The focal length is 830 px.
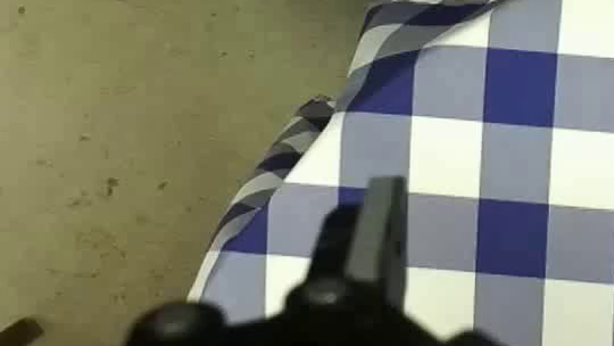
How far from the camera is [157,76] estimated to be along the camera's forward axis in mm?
1457

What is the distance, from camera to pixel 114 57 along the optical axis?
1469 millimetres

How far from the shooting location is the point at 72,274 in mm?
1539

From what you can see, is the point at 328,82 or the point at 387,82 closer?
the point at 387,82

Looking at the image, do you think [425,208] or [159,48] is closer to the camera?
[425,208]

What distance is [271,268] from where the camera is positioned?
0.520 meters

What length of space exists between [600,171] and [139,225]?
1.131 meters

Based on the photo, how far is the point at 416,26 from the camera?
0.579 metres

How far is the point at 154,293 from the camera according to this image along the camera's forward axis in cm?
151.0

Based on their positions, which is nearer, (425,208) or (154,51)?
(425,208)

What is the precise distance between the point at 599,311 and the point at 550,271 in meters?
0.037

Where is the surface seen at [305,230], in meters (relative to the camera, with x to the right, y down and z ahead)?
(0.000, 0.034, 0.512)

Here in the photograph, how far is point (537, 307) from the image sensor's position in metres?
0.484

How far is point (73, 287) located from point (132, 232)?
141mm

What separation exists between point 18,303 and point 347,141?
47.36 inches

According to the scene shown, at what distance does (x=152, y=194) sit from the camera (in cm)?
148.8

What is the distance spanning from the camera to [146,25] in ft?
4.751

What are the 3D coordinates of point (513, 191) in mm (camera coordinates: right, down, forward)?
(120, 12, 478)

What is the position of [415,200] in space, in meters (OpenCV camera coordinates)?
(0.064, 0.017, 0.492)

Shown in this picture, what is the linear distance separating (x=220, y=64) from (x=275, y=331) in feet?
4.368
